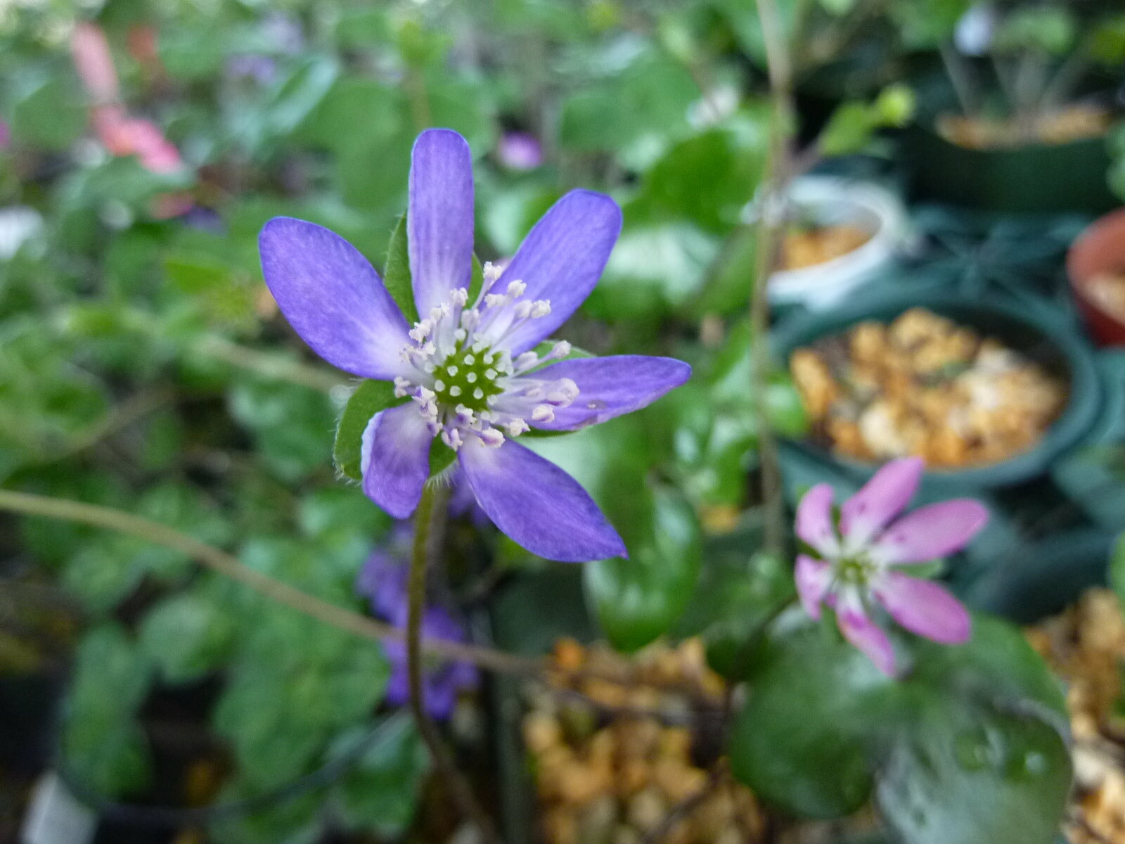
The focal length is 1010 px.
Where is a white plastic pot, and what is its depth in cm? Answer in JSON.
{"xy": [856, 261], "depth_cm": 31.2}
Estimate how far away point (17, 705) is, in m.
0.257
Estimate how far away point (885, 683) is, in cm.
14.0
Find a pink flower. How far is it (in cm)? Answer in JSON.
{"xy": [881, 558], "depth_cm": 13.2}
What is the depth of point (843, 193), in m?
0.356
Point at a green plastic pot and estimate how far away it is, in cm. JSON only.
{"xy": [989, 322], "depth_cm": 27.0}
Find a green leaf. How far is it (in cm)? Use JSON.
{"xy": [811, 727], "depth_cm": 13.5}
